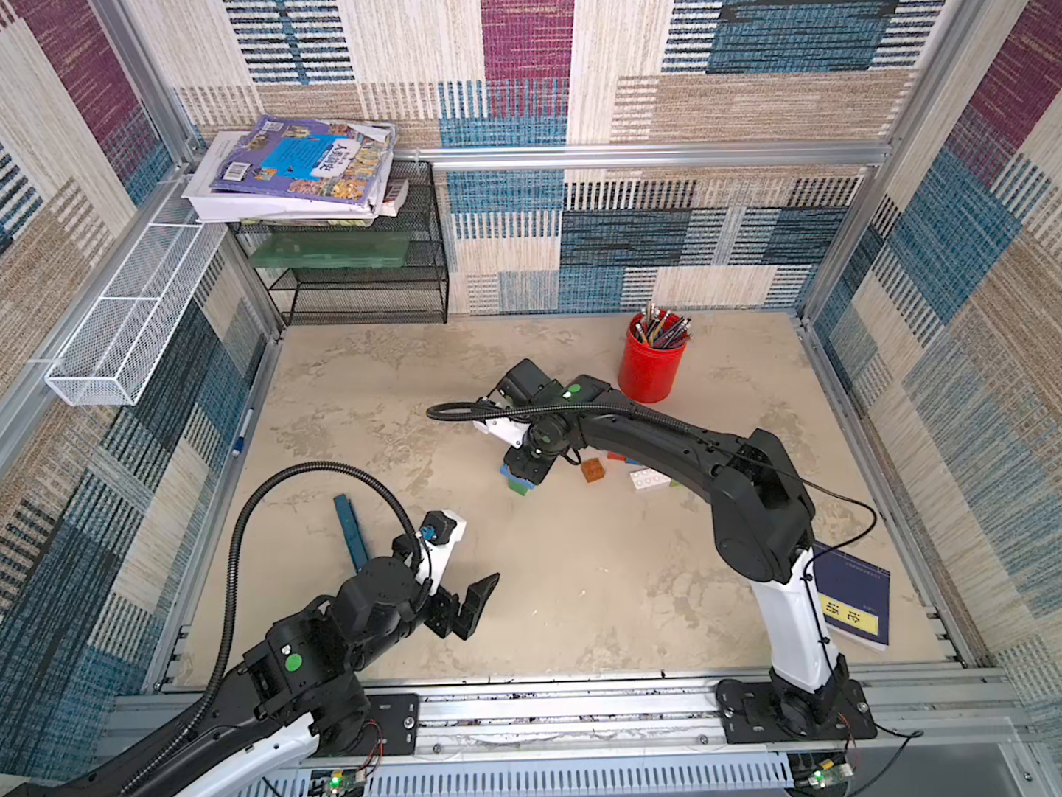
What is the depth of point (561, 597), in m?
0.857
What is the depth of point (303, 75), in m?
0.856
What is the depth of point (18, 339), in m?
0.638
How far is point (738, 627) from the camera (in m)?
0.831
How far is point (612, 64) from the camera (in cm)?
85.7
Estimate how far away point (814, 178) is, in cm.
102.9
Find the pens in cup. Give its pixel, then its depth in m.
(662, 329), 1.040 m
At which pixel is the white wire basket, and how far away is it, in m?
(108, 363), 0.711 m
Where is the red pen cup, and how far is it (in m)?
(655, 343), 1.042 m
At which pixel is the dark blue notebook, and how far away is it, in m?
(856, 596), 0.847 m
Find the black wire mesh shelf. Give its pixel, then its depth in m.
(386, 267), 0.961 m
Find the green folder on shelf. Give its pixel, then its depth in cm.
(267, 249), 102.7 cm
